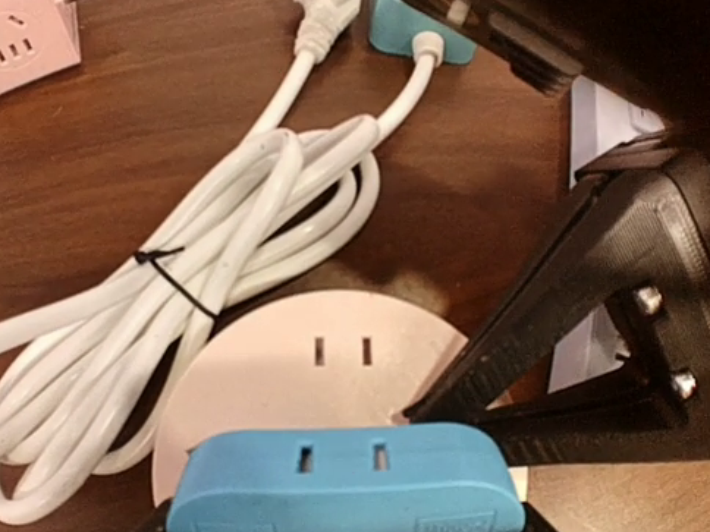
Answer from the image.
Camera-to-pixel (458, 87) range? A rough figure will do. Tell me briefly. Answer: 205 mm, roughly.
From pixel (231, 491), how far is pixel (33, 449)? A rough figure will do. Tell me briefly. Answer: Close to 86 mm.
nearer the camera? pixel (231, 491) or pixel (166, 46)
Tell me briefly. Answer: Closer: pixel (231, 491)
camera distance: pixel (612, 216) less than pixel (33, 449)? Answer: yes
